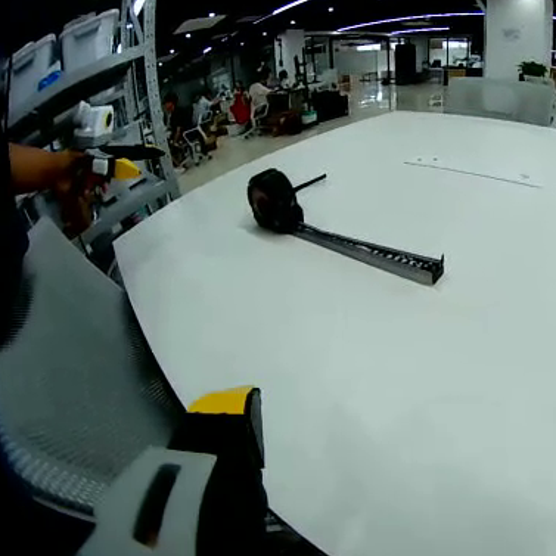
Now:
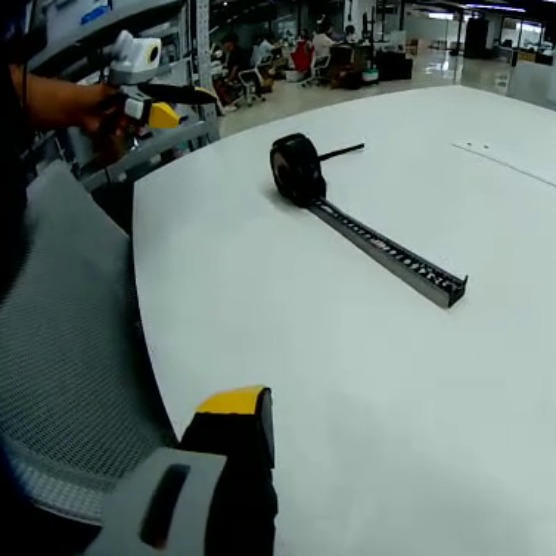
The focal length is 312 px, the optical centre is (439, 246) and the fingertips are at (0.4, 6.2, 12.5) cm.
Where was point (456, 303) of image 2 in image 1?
[439, 280]
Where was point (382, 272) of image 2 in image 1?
[367, 268]
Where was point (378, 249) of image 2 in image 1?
[361, 252]
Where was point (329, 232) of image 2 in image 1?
[313, 248]
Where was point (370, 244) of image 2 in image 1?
[354, 249]
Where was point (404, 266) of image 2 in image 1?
[387, 260]
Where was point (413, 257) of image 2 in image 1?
[394, 252]
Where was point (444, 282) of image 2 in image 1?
[425, 264]
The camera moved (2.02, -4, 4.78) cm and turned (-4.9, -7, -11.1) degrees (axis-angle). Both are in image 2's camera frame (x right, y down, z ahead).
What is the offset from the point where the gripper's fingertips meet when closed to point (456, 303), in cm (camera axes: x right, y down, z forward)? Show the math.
Match in image 1: (439, 280)
Lens distortion: small
Corrected for the turn = (439, 280) rotated by (4.9, 7, 11.1) degrees = (473, 257)
Disparity in y = 257 - 303 = -46 px
Pixels from centre = 257 - 246 = 11 px
Depth = (focal length * move down - pixels from centre * move ahead) / disparity = (312 * (-4) - 11 * 4.78) / (-46) = (-1248 - 52.58) / (-46) = -1300.58 / (-46) = 28.3 cm
Right of the camera = (x - centre x) * depth / focal length = (456 - 439) * 28.3 / 312 = 1.5 cm
Down from the camera = (y - centre y) * depth / focal length = (303 - 246) * 28.3 / 312 = 5.2 cm
Offset = (right, down, depth) - fingertips = (1.5, 5.2, 28.3) - (0.4, 6.2, 12.5) = (1.1, -1.0, 15.8) cm
Between the fingers? no
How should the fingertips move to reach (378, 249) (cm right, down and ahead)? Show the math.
Match in image 1: (361, 252)
Lens distortion: small
Corrected for the turn = (361, 252) rotated by (4.9, 7, 11.1) degrees = (403, 214)
Disparity in y = 214 - 249 = -35 px
Pixels from centre = 214 - 246 = -32 px
Depth = (focal length * move down - pixels from centre * move ahead) / disparity = (312 * (-4) - (-32) * 4.78) / (-35) = (-1248 - (-152.96)) / (-35) = -1095.04 / (-35) = 31.3 cm
Right of the camera = (x - centre x) * depth / focal length = (378 - 439) * 31.3 / 312 = -6.1 cm
Down from the camera = (y - centre y) * depth / focal length = (249 - 246) * 31.3 / 312 = 0.3 cm
Offset = (right, down, depth) - fingertips = (-6.1, 0.3, 31.3) - (0.4, 6.2, 12.5) = (-6.5, -5.9, 18.8) cm
Between the fingers? no
